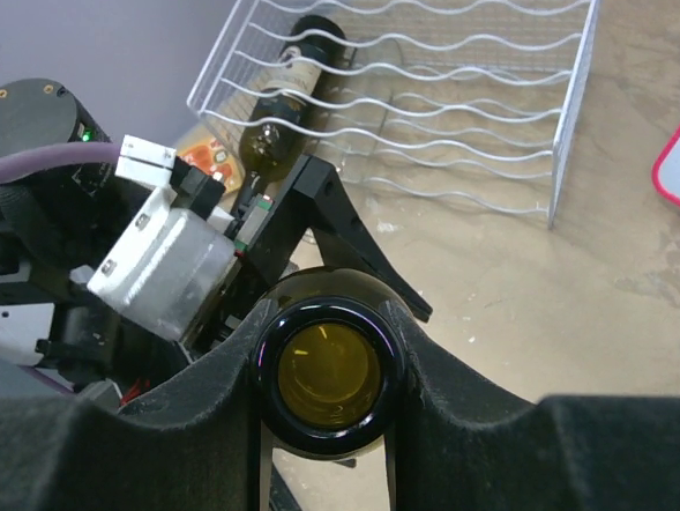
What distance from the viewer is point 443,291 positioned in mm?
517

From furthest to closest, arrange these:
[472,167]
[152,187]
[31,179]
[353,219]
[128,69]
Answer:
[128,69], [472,167], [353,219], [31,179], [152,187]

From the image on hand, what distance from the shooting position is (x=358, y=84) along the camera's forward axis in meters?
0.640

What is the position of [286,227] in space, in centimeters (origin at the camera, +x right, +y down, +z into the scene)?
(-2.7, -1.4, 25.3)

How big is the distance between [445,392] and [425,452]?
0.41 inches

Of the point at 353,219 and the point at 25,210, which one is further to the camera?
the point at 353,219

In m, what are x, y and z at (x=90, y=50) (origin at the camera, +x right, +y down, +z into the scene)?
(-0.306, -0.251, 0.608)

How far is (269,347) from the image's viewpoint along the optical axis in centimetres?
10.2

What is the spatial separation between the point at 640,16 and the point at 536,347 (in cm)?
40.5

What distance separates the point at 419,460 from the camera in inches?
3.36

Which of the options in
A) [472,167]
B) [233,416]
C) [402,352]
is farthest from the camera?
[472,167]

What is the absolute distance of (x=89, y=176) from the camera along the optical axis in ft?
0.722

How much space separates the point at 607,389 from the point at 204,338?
0.370 m

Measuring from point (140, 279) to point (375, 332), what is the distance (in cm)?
10.6

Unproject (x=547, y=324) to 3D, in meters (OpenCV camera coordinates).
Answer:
(0.196, 0.065, 0.474)

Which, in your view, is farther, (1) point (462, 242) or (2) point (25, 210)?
(1) point (462, 242)

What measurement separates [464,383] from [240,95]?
0.664 meters

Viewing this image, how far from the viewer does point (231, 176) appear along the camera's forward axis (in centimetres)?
65.2

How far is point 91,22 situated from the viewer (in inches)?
23.10

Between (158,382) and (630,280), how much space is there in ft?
1.651

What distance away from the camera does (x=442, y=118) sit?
59.6 cm

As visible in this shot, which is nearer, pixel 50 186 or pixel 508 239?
pixel 50 186

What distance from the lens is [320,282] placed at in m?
0.114
